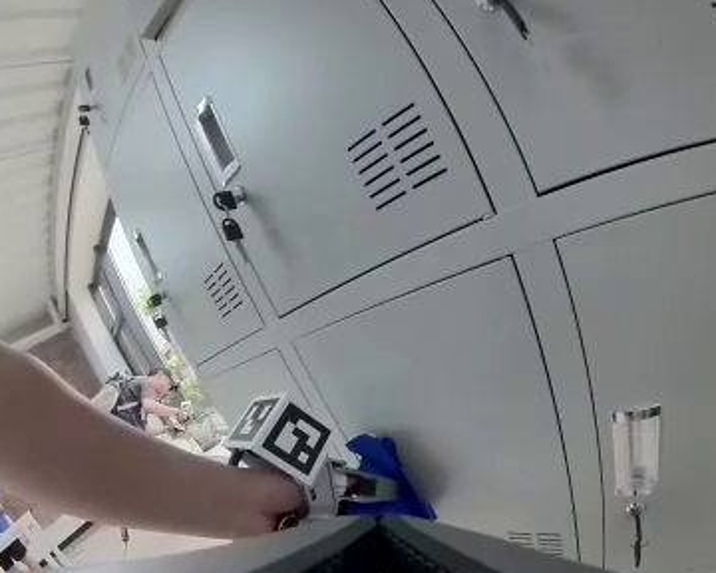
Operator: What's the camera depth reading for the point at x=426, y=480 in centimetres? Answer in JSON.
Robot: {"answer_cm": 30.3}
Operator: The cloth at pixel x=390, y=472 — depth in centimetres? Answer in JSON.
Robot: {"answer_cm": 30.0}
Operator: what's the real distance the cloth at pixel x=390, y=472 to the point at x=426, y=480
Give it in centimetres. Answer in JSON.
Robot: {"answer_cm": 4.9}
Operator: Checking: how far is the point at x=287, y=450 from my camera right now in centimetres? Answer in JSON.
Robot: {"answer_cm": 22.9}
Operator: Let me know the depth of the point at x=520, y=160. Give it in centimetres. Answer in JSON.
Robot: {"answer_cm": 19.0}
